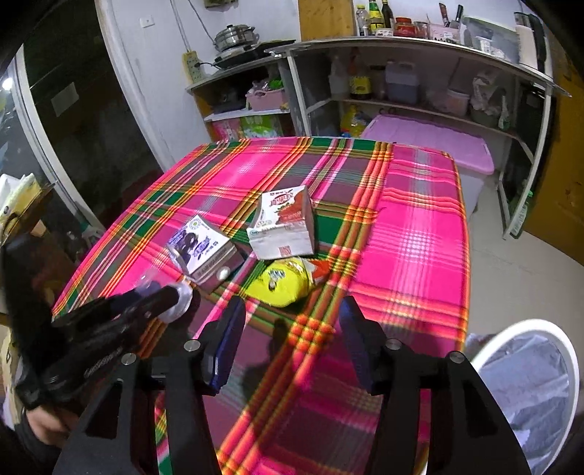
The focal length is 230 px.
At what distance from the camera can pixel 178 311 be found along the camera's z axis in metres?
0.19

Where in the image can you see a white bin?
(526, 329)

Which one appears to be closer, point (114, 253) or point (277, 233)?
point (277, 233)

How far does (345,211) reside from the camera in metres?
0.24

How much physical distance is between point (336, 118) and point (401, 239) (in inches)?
46.95

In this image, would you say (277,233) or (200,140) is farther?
(200,140)

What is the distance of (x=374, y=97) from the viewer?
0.88 metres

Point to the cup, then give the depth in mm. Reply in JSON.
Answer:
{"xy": [181, 298], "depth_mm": 193}

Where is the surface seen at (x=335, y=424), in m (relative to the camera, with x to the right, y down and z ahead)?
(0.029, 0.116, 0.110)

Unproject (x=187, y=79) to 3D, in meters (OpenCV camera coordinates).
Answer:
(-0.622, -1.000, 0.965)

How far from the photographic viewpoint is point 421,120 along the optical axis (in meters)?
0.79

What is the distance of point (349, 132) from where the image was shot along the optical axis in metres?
1.10

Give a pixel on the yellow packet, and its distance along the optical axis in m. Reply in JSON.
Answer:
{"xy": [287, 281], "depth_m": 0.161}

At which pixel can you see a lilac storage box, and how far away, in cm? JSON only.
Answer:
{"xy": [431, 143], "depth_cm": 64.8}

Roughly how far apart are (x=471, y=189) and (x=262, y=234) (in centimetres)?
81.5

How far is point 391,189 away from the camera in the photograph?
24.2 cm

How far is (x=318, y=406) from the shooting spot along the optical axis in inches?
4.76

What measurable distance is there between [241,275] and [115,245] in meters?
0.29

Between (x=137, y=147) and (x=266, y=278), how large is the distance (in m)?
3.27

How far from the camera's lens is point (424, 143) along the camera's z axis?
656 mm

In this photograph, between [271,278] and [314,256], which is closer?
[271,278]
